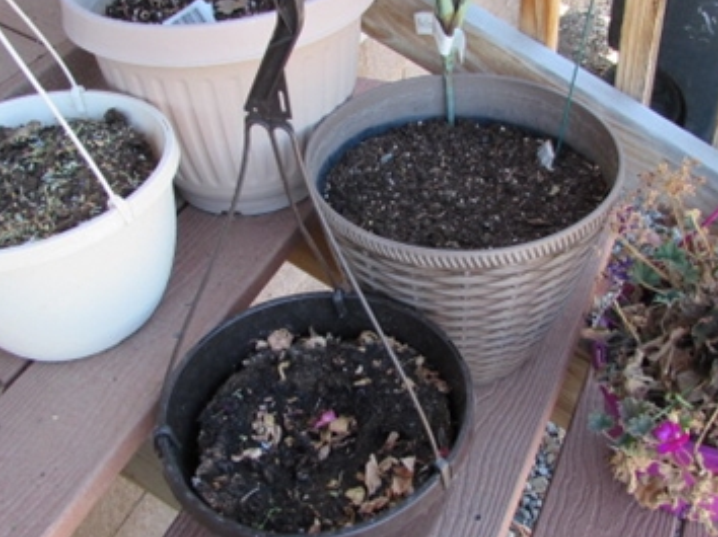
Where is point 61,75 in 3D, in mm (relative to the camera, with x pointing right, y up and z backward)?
(-450, 292, -1281)

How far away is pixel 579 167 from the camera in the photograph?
3.59ft

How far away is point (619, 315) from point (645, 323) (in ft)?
0.11

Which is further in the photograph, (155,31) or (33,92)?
(33,92)

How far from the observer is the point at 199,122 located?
1104 mm

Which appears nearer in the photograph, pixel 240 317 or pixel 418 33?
pixel 240 317

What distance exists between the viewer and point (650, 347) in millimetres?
988

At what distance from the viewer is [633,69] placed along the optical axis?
1.19m

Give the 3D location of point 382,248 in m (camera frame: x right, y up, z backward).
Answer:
(0.03, 0.02, -0.93)

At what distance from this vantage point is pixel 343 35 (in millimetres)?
1132

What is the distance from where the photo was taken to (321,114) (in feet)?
3.87

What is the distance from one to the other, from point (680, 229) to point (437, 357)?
0.35 meters

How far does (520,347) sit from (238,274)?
1.30ft

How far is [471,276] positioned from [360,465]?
0.24 meters

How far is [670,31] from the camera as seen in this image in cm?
215

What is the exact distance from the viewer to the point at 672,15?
6.97 ft

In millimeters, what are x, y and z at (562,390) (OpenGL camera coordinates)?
(302, -180, -1249)

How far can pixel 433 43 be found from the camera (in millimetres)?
1337

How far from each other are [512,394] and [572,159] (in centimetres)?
32

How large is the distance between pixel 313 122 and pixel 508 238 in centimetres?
34

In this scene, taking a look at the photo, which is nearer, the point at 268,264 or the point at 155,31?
the point at 155,31
